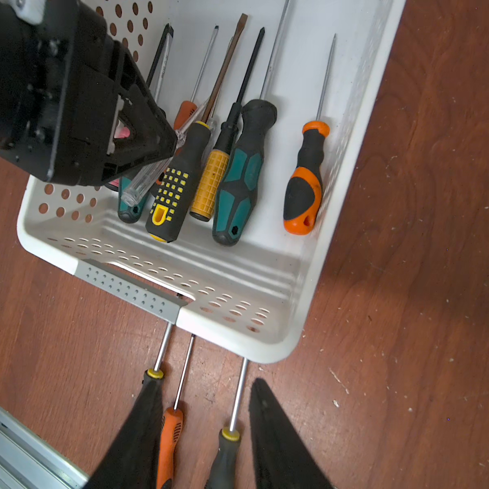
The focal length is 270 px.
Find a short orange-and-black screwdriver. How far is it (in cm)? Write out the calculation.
Location: (304, 187)
Edge pixels: (296, 234), (330, 46)
Size in pixels = √((330 − 296)² + (234 − 46)²) = 191 px
Actual size ≈ 14.9 cm
Distance from the camera = focal length × actual size ÷ size in pixels = 270 × 14.9 ÷ 191 = 21.1 cm
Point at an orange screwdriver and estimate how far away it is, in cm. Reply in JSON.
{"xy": [173, 415], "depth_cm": 22.9}
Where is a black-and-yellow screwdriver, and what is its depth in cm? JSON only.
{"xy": [179, 182], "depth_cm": 21.3}
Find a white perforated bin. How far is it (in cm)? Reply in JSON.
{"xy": [250, 284], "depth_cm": 22.9}
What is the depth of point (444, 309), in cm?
18.8
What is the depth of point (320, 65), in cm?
22.4
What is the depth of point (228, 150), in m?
0.231
